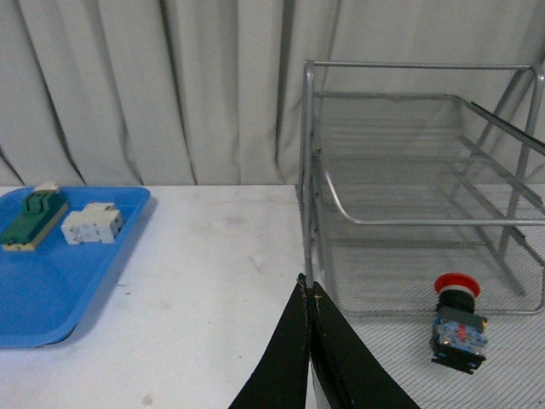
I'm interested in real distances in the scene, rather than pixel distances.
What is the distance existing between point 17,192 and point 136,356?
1.422 feet

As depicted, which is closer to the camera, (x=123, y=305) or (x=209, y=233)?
(x=123, y=305)

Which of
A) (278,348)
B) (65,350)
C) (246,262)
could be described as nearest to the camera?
(278,348)

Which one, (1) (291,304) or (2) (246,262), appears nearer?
(1) (291,304)

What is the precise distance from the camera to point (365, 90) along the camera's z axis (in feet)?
1.82

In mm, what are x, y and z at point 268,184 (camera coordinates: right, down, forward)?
(-7, -49, 672)

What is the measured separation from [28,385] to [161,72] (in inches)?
17.45

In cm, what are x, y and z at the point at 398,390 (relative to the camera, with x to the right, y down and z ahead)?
(2.3, 3.3, 6.2)

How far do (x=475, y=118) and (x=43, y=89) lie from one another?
2.370 ft

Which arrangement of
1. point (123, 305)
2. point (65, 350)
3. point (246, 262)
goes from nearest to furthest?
point (65, 350), point (123, 305), point (246, 262)

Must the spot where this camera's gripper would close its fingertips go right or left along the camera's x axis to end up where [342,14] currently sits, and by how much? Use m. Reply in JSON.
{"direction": "right", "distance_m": 0.094}

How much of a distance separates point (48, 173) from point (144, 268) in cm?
33.2

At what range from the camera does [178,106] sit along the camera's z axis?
1.879 ft

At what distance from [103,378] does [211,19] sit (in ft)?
1.58

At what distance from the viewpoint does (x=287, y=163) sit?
0.64 metres

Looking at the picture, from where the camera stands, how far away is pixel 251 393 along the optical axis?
0.06m

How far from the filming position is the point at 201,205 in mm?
620

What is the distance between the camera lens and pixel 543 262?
15.12 inches

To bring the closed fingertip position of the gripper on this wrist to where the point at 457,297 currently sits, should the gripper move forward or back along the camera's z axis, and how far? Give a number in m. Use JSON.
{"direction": "forward", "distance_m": 0.191}

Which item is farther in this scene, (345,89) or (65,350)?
(345,89)

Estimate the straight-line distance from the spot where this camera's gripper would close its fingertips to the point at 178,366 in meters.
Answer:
0.31

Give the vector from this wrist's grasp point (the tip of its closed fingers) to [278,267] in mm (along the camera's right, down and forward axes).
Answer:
(-1, 62, 383)

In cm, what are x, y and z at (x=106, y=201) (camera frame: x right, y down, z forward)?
(-29.9, -1.4, 61.2)

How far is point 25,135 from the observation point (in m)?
0.59

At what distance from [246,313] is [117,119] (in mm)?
398

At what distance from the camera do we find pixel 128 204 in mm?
607

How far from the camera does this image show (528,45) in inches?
20.61
